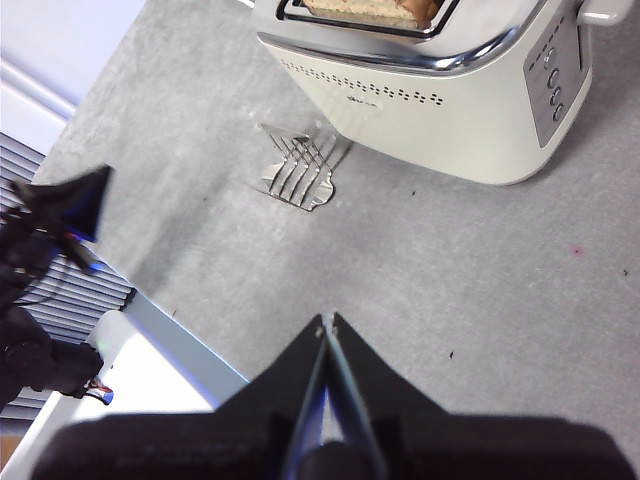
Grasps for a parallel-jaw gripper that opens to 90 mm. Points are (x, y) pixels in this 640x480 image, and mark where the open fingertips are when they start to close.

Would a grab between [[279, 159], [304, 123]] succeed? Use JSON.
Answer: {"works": true}

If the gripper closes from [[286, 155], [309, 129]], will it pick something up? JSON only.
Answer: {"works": true}

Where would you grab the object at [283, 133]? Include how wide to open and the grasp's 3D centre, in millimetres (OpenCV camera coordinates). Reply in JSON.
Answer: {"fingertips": [[291, 153], [304, 132]], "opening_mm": 31, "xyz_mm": [-38, -119, 560]}

